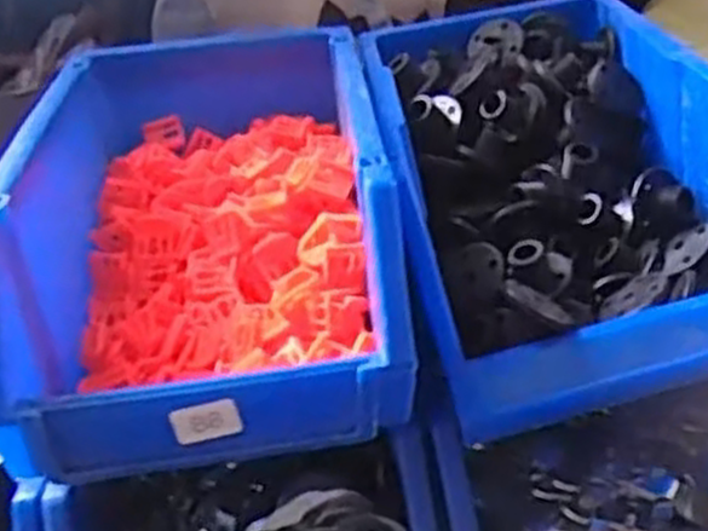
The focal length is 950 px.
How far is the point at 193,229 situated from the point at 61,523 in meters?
0.205

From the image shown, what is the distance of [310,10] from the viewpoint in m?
0.796

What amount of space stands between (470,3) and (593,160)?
0.250 m

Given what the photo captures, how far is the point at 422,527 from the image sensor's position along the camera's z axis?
1.668ft

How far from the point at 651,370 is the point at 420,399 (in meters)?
0.122

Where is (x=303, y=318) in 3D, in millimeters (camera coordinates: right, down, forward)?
(-28, 29, 529)

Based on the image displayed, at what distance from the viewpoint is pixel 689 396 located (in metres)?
0.555

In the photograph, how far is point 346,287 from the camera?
0.530 metres

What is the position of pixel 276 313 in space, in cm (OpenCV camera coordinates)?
(-4.3, 2.7, 54.2)

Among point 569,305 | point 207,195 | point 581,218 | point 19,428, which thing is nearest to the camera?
point 19,428

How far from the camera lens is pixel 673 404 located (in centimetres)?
55.5

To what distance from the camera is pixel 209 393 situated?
44.8 centimetres

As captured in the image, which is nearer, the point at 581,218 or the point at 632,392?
the point at 632,392

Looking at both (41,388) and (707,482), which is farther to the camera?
(707,482)

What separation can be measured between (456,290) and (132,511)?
0.237m

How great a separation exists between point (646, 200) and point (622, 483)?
16.8cm

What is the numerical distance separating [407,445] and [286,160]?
211 mm

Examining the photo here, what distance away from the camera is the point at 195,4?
30.88 inches

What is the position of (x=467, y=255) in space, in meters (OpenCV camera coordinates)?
(0.066, -0.006, 0.549)

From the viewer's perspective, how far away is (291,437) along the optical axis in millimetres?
462

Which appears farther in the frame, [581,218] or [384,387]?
[581,218]

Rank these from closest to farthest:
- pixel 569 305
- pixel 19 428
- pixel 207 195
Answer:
pixel 19 428, pixel 569 305, pixel 207 195

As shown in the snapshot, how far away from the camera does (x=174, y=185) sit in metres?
0.653
